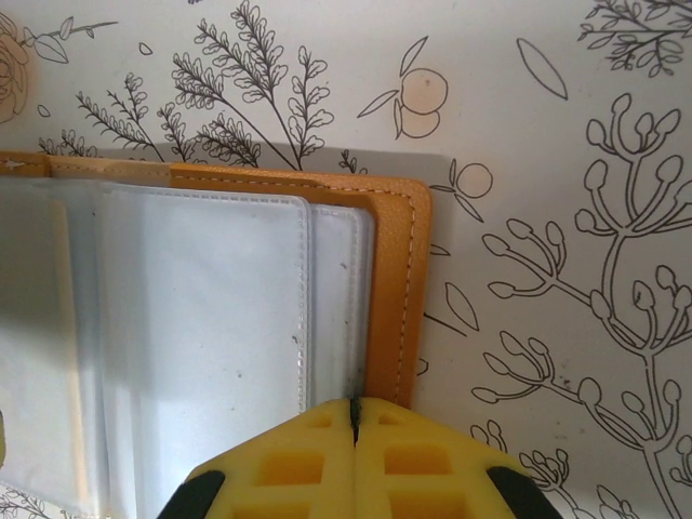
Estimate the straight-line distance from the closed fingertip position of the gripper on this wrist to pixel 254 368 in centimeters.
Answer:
2.5

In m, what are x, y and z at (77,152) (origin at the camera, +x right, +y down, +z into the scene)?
(-0.073, -0.029, 0.113)

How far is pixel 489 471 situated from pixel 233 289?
62mm

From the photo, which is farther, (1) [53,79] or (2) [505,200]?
(1) [53,79]

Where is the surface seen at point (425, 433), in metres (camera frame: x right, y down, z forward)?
(0.013, 0.031, 0.074)

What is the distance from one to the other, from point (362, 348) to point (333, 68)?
0.196 feet

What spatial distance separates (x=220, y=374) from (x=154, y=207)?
4.2cm

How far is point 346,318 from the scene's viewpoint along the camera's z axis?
0.290 feet

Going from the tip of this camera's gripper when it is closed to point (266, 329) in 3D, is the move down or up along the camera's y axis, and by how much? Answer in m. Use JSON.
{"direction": "up", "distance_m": 0.020}

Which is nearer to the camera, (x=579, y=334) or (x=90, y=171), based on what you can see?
(x=579, y=334)

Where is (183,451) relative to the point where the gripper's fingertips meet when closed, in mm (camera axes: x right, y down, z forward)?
(-44, 14, 14)

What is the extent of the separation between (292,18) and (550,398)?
96 mm

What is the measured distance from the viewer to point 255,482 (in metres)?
0.063

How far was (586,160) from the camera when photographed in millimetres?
77

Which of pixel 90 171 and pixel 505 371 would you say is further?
pixel 90 171

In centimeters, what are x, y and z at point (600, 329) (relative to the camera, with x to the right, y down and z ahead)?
(4.8, 1.3, 8.0)

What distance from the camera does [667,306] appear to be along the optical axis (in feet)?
0.250

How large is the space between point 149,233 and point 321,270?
0.143ft

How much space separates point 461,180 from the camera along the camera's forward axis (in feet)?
0.275

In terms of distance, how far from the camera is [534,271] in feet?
0.270

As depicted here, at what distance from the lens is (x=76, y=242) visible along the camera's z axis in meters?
0.106

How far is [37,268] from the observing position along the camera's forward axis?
111 mm

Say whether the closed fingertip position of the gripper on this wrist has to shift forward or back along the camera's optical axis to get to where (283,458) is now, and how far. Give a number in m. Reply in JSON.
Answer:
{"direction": "back", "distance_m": 0.022}

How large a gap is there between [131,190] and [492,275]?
84mm

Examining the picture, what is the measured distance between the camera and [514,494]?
0.185ft
